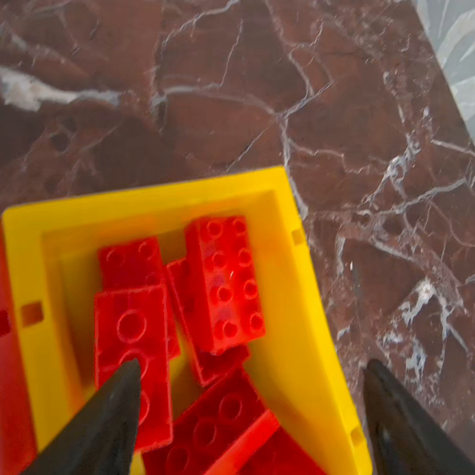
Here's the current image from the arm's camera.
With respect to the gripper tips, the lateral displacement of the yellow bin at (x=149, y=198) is 4 cm left.
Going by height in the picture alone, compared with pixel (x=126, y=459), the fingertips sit higher.
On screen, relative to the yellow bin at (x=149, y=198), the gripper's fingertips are lower.
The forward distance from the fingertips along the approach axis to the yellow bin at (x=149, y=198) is 6 cm.
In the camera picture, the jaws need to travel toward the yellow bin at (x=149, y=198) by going up.
